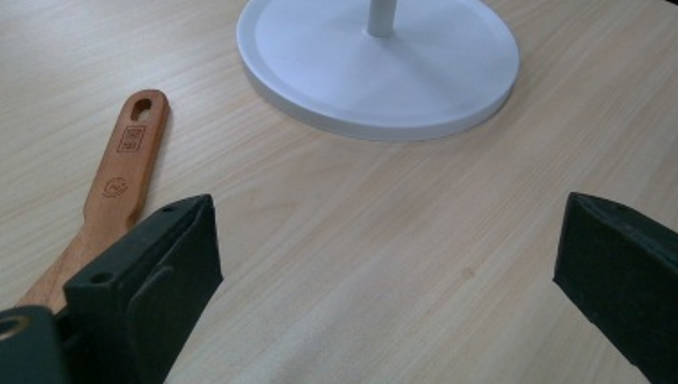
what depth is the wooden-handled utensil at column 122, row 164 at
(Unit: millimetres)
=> Around 205 millimetres.
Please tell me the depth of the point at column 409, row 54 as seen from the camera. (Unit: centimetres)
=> It's about 27.4 centimetres away.
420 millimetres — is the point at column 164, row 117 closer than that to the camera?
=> yes
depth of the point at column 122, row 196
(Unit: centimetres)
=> The depth is 19.3 centimetres.
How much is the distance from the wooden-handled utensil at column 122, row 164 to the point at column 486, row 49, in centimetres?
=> Just about 25.3 centimetres.
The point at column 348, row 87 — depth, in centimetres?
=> Depth: 25.0 centimetres.
